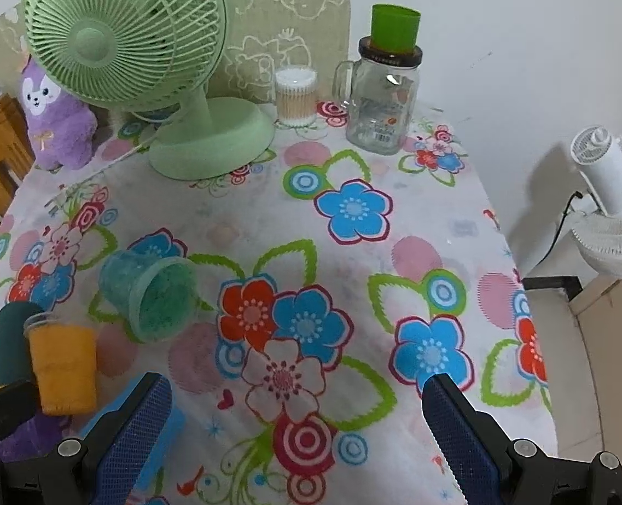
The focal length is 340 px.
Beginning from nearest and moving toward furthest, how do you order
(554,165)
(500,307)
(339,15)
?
(500,307)
(339,15)
(554,165)

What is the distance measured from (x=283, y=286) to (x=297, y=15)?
1.210 feet

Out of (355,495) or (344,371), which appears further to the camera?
(344,371)

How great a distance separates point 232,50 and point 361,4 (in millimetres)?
194

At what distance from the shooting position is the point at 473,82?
0.468m

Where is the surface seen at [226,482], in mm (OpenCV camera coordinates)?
(-65, 177, 210)

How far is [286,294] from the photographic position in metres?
0.305

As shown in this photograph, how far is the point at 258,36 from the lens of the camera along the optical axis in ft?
1.333

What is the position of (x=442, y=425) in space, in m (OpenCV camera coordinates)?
(0.044, 0.055, 0.093)

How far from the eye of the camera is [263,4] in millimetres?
364

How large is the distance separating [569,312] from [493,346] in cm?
121.5

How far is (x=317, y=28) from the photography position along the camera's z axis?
0.401 m

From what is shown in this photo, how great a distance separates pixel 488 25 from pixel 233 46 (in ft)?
1.266

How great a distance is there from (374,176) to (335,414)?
273 millimetres

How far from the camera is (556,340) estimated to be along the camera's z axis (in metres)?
1.019

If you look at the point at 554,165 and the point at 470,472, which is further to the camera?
the point at 554,165

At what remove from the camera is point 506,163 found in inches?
24.10

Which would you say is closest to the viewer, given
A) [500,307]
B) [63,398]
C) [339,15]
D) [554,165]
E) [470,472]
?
[470,472]

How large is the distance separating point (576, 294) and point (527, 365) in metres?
1.199

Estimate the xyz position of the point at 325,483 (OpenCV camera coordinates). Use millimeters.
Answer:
(13, 175, 212)

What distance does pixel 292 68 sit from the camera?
416mm

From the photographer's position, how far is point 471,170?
16.26 inches

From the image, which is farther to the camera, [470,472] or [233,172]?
[233,172]
